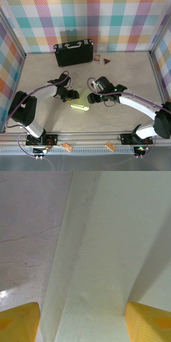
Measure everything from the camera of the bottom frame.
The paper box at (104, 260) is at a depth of 8 centimetres.
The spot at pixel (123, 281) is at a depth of 8 centimetres.
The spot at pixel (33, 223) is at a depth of 9 centimetres.
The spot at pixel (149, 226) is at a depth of 8 centimetres.
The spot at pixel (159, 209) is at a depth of 8 centimetres.
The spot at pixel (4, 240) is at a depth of 9 centimetres.
